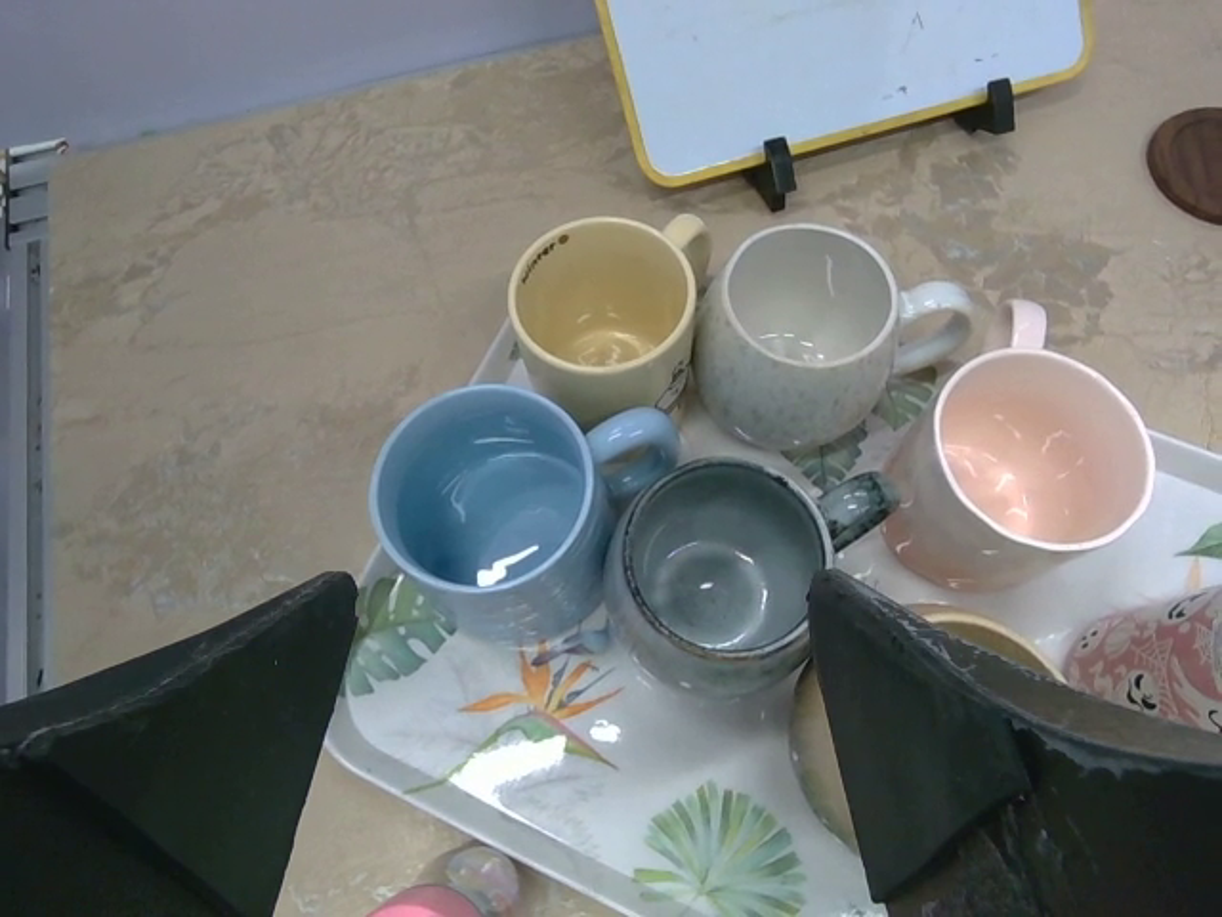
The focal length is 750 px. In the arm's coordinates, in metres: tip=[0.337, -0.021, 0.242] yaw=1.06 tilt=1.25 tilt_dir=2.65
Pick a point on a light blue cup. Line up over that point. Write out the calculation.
Light blue cup: at (489, 488)
Going straight down, the gripper lands at: (619, 707)
Offset right in the picture ≈ -0.062 m
Offset up in the picture ≈ 0.100 m
Picture right, in the arm's axes = (cos(yaw), sin(yaw)) = (cos(1.06), sin(1.06)) = (0.489, 0.872)
Picture up, in the arm's axes = (-sin(yaw), cos(yaw)) = (-0.872, 0.489)
Move = offset right · picture right + offset up · picture up = -0.062 · (0.489, 0.872) + 0.100 · (-0.872, 0.489) = (-0.118, -0.005) m
Target = tip + move = (0.337, -0.021) + (-0.118, -0.005) = (0.219, -0.026) m
Distance to move = √((-0.118)² + (-0.005)²) = 0.118 m
Lined up to begin with (within 0.02 m)? 0.118 ≥ 0.02, so no
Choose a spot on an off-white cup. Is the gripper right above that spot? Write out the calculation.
Off-white cup: at (604, 287)
Going straight down, the gripper lands at: (619, 707)
Offset right in the picture ≈ -0.005 m
Offset up in the picture ≈ 0.186 m
Picture right, in the arm's axes = (cos(yaw), sin(yaw)) = (cos(1.06), sin(1.06)) = (0.489, 0.872)
Picture up, in the arm's axes = (-sin(yaw), cos(yaw)) = (-0.872, 0.489)
Move = offset right · picture right + offset up · picture up = -0.005 · (0.489, 0.872) + 0.186 · (-0.872, 0.489) = (-0.165, 0.087) m
Target = tip + move = (0.337, -0.021) + (-0.165, 0.087) = (0.172, 0.066) m
Distance to move = √((-0.165)² + 0.087²) = 0.187 m
Lined up (within 0.02 m)? 0.187 ≥ 0.02, so no
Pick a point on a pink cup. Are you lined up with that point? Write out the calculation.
Pink cup: at (1024, 472)
Going straight down, the gripper lands at: (619, 707)
Offset right in the picture ≈ 0.193 m
Offset up in the picture ≈ 0.100 m
Picture right, in the arm's axes = (cos(yaw), sin(yaw)) = (cos(1.06), sin(1.06)) = (0.489, 0.872)
Picture up, in the arm's axes = (-sin(yaw), cos(yaw)) = (-0.872, 0.489)
Move = offset right · picture right + offset up · picture up = 0.193 · (0.489, 0.872) + 0.100 · (-0.872, 0.489) = (0.007, 0.217) m
Target = tip + move = (0.337, -0.021) + (0.007, 0.217) = (0.344, 0.196) m
Distance to move = √(0.007² + 0.217²) = 0.217 m
Lined up (within 0.02 m)? 0.217 ≥ 0.02, so no
